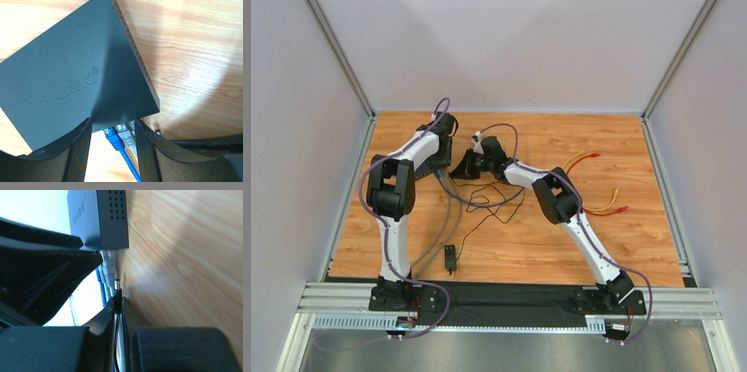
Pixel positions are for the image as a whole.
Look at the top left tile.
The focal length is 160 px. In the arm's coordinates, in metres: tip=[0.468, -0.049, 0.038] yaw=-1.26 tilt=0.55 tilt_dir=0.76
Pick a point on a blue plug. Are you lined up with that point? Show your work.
Blue plug: pixel (112, 137)
Where the gripper would land: (113, 121)
Error right in the picture ≈ -0.002 m
Error up in the picture ≈ -0.022 m
Picture right, in the arm's axes = (cos(yaw), sin(yaw)) = (cos(-1.26), sin(-1.26)) = (0.306, -0.952)
Picture up, in the arm's axes = (-sin(yaw), cos(yaw)) = (0.952, 0.306)
Move = error right × picture right + error up × picture up = -0.002 × (0.306, -0.952) + (-0.022) × (0.952, 0.306) = (-0.022, -0.005) m
Goal = tip + move = (0.468, -0.049) + (-0.022, -0.005) = (0.446, -0.054) m
Length of the move = √((-0.022)² + (-0.005)²) = 0.023 m
Lined up (within 0.02 m)? 0.023 ≥ 0.02, so no
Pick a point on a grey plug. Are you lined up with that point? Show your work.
Grey plug: pixel (126, 134)
Where the gripper would land: (113, 121)
Error right in the picture ≈ 0.013 m
Error up in the picture ≈ -0.017 m
Picture right, in the arm's axes = (cos(yaw), sin(yaw)) = (cos(-1.26), sin(-1.26)) = (0.306, -0.952)
Picture up, in the arm's axes = (-sin(yaw), cos(yaw)) = (0.952, 0.306)
Move = error right × picture right + error up × picture up = 0.013 × (0.306, -0.952) + (-0.017) × (0.952, 0.306) = (-0.012, -0.018) m
Goal = tip + move = (0.468, -0.049) + (-0.012, -0.018) = (0.456, -0.067) m
Length of the move = √((-0.012)² + (-0.018)²) = 0.022 m
Lined up (within 0.02 m)? 0.022 ≥ 0.02, so no
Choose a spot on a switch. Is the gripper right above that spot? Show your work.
Switch: pixel (74, 78)
Where the gripper would land: (113, 121)
Error right in the picture ≈ -0.032 m
Error up in the picture ≈ 0.041 m
Picture right, in the arm's axes = (cos(yaw), sin(yaw)) = (cos(-1.26), sin(-1.26)) = (0.306, -0.952)
Picture up, in the arm's axes = (-sin(yaw), cos(yaw)) = (0.952, 0.306)
Move = error right × picture right + error up × picture up = -0.032 × (0.306, -0.952) + 0.041 × (0.952, 0.306) = (0.029, 0.043) m
Goal = tip + move = (0.468, -0.049) + (0.029, 0.043) = (0.497, -0.006) m
Length of the move = √(0.029² + 0.043²) = 0.052 m
Lined up (within 0.02 m)? 0.052 ≥ 0.02, so no
